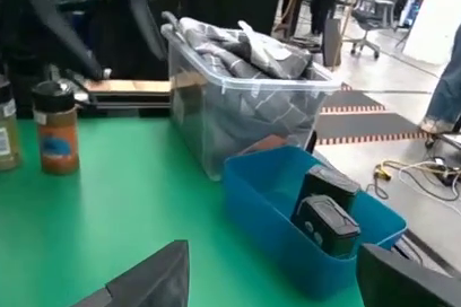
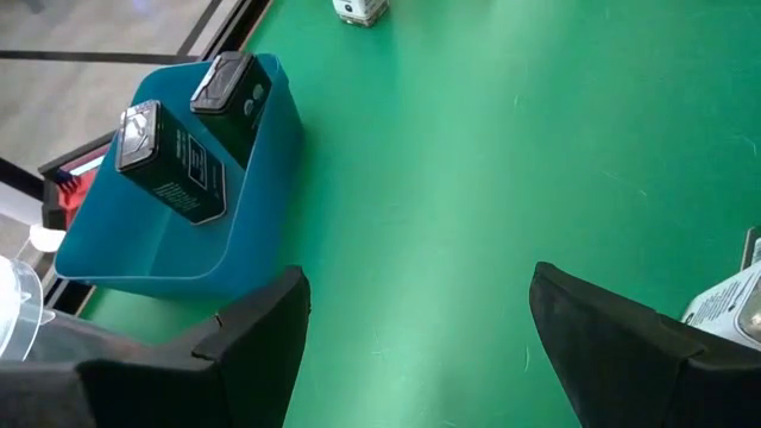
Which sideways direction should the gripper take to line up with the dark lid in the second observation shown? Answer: Left
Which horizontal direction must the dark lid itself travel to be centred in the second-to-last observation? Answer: Right
